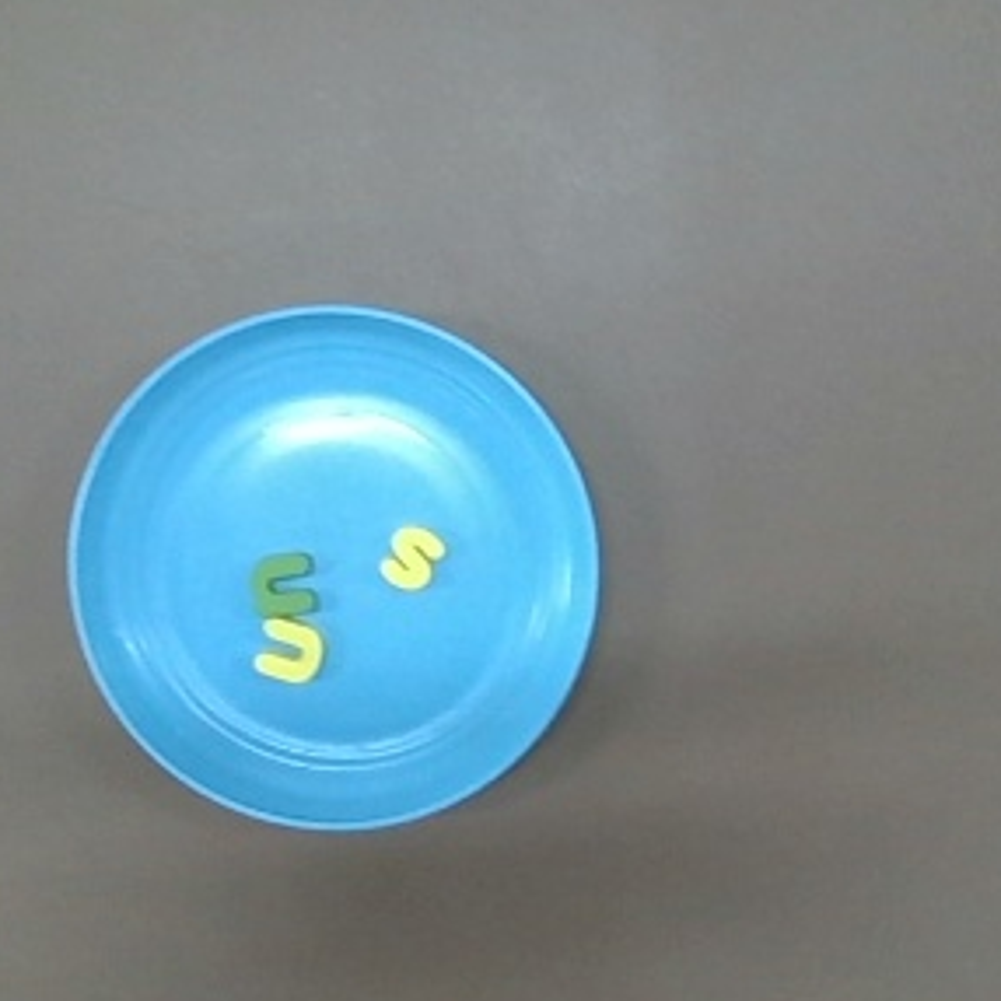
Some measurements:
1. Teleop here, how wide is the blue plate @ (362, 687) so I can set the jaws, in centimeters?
19.7
